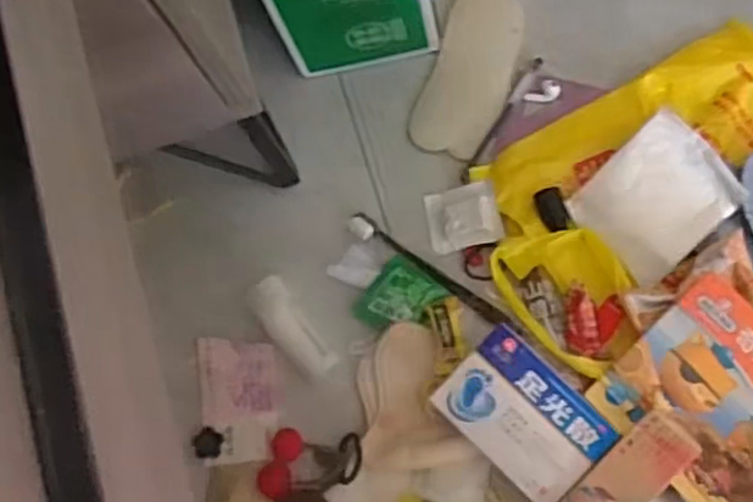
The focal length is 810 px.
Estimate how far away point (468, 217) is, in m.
0.682
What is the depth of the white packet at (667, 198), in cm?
66.9
